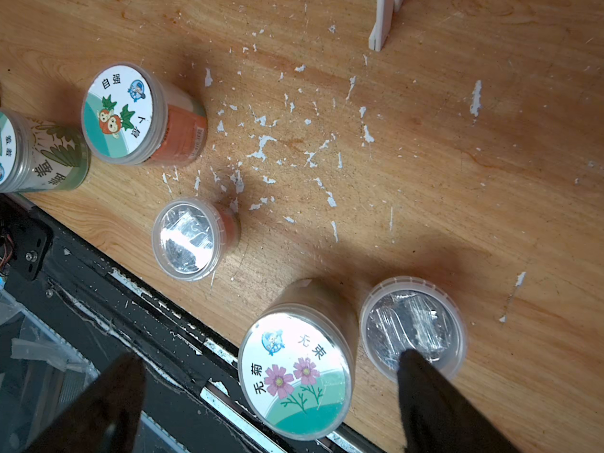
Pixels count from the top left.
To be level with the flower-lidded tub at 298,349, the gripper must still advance 3.6 in.
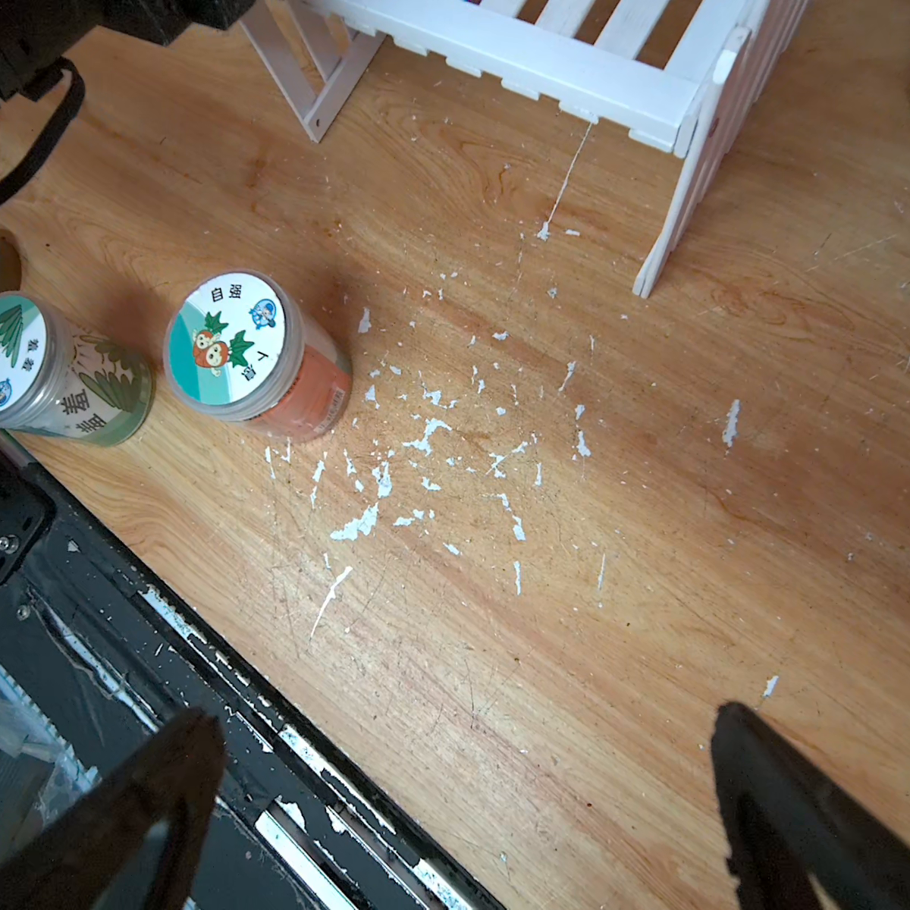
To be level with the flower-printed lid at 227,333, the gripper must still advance 8.9 in.
